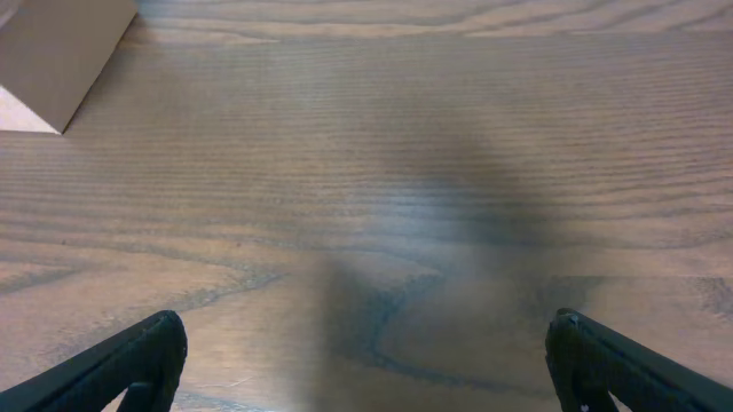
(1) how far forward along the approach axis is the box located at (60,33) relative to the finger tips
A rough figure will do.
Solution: 19 cm
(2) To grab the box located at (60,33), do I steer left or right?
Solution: Left
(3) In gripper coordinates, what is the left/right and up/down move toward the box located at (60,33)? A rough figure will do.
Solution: 20 cm left, then 7 cm up
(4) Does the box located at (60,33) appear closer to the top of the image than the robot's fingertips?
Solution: Yes
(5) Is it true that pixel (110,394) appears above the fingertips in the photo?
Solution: No
